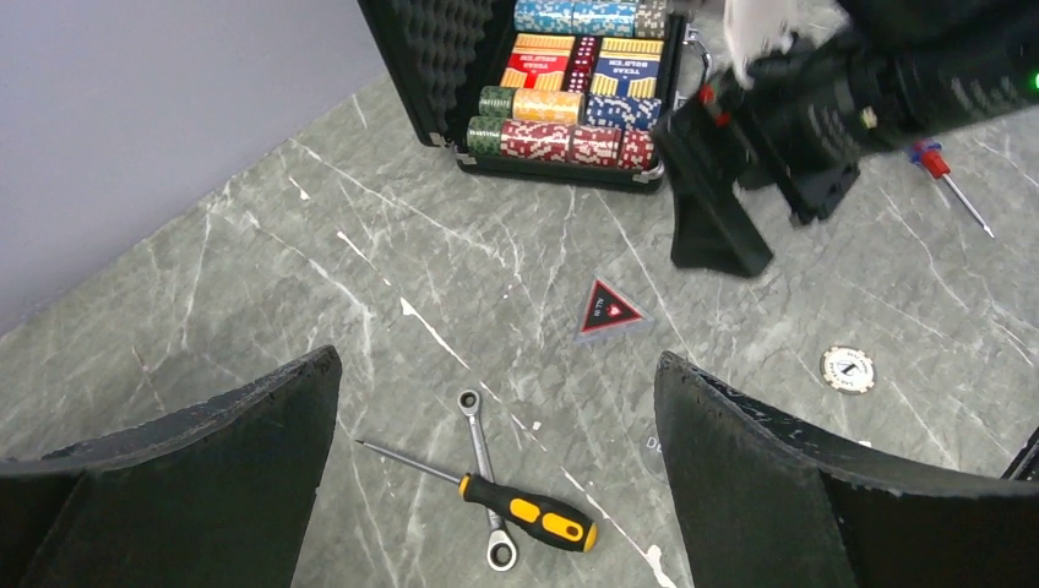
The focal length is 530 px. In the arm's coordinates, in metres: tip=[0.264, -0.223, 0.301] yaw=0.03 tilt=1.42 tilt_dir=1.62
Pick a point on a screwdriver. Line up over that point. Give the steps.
Screwdriver: pixel (543, 515)
Where the gripper would land: (553, 509)
Offset right in the image ≈ -0.007 m
Offset up in the image ≈ -0.004 m
Image right, in the arm's axes = (cos(yaw), sin(yaw)) = (cos(0.03), sin(0.03)) = (1.000, 0.030)
Image up, in the arm's axes = (-sin(yaw), cos(yaw)) = (-0.030, 1.000)
Move = offset right × image right + offset up × image up = -0.007 × (1.000, 0.030) + (-0.004) × (-0.030, 1.000) = (-0.007, -0.004) m
Goal = tip + move = (0.264, -0.223) + (-0.007, -0.004) = (0.257, -0.227) m
Distance to move = √((-0.007)² + (-0.004)²) = 0.008 m
Lined up to begin with (within 0.02 m)? 0.008 < 0.02, so yes
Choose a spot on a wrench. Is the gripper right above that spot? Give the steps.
Wrench: pixel (502, 554)
Where the gripper would land: (553, 509)
Offset right in the image ≈ -0.040 m
Offset up in the image ≈ -0.026 m
Image right, in the arm's axes = (cos(yaw), sin(yaw)) = (cos(0.03), sin(0.03)) = (1.000, 0.030)
Image up, in the arm's axes = (-sin(yaw), cos(yaw)) = (-0.030, 1.000)
Move = offset right × image right + offset up × image up = -0.040 × (1.000, 0.030) + (-0.026) × (-0.030, 1.000) = (-0.039, -0.027) m
Goal = tip + move = (0.264, -0.223) + (-0.039, -0.027) = (0.225, -0.250) m
Distance to move = √((-0.039)² + (-0.027)²) = 0.047 m
Lined up (within 0.02 m)? 0.047 ≥ 0.02, so no
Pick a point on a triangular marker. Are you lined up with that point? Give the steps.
Triangular marker: pixel (612, 315)
Where the gripper would land: (553, 509)
Offset right in the image ≈ 0.053 m
Offset up in the image ≈ 0.160 m
Image right, in the arm's axes = (cos(yaw), sin(yaw)) = (cos(0.03), sin(0.03)) = (1.000, 0.030)
Image up, in the arm's axes = (-sin(yaw), cos(yaw)) = (-0.030, 1.000)
Move = offset right × image right + offset up × image up = 0.053 × (1.000, 0.030) + 0.160 × (-0.030, 1.000) = (0.048, 0.162) m
Goal = tip + move = (0.264, -0.223) + (0.048, 0.162) = (0.312, -0.061) m
Distance to move = √(0.048² + 0.162²) = 0.169 m
Lined up (within 0.02 m)? 0.169 ≥ 0.02, so no
